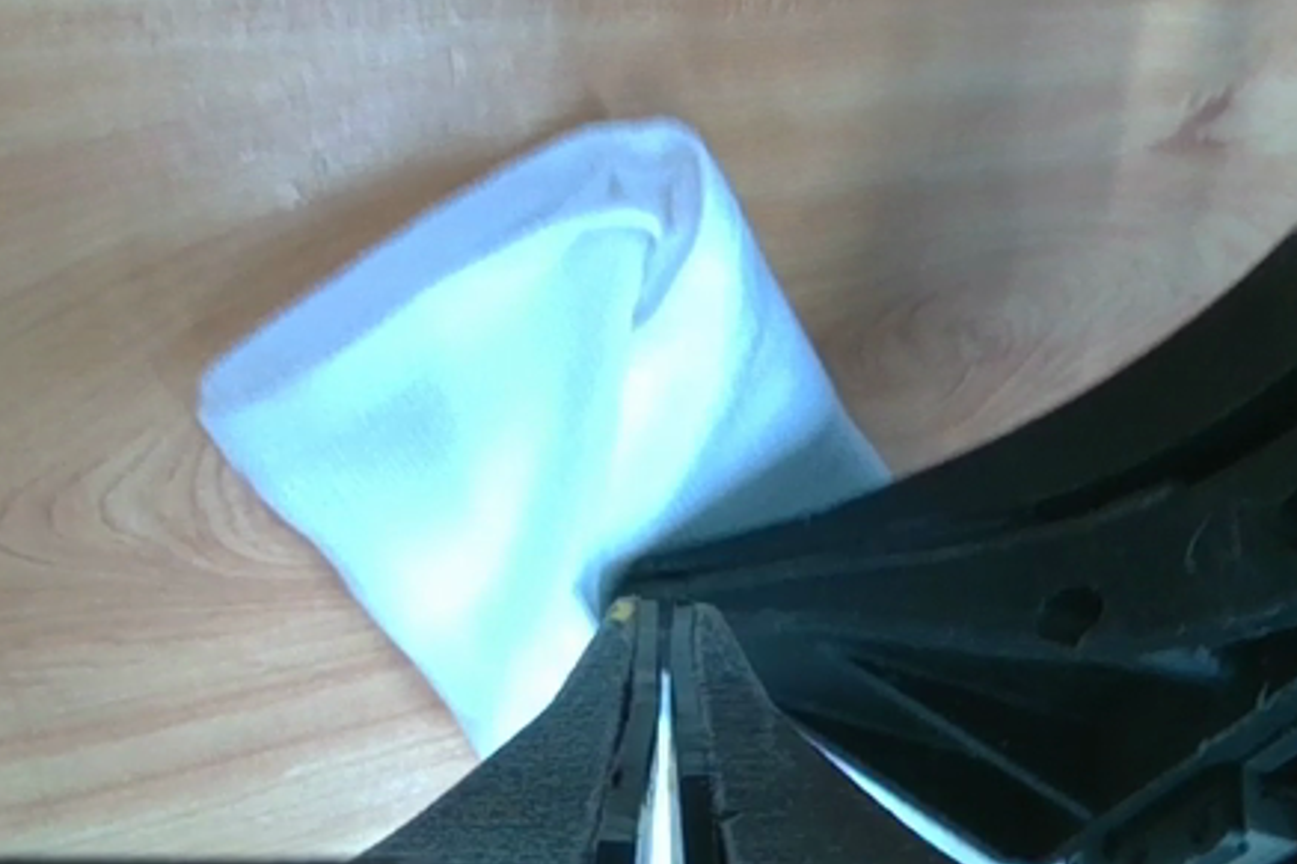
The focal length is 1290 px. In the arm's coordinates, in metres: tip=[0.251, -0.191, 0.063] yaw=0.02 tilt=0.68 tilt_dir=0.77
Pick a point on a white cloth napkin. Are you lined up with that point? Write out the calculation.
White cloth napkin: at (535, 402)
Spot straight below the gripper: (510, 489)
Error right in the image ≈ 0.004 m
Error up in the image ≈ 0.013 m
Image right, in the arm's axes = (cos(yaw), sin(yaw)) = (cos(0.02), sin(0.02)) = (1.000, 0.020)
Image up, in the arm's axes = (-sin(yaw), cos(yaw)) = (-0.020, 1.000)
Move = error right × image right + error up × image up = 0.004 × (1.000, 0.020) + 0.013 × (-0.020, 1.000) = (0.004, 0.013) m
Goal = tip + move = (0.251, -0.191) + (0.004, 0.013) = (0.255, -0.178) m
Length of the move = √(0.004² + 0.013²) = 0.014 m
Lined up (within 0.02 m)? 0.014 < 0.02, so yes
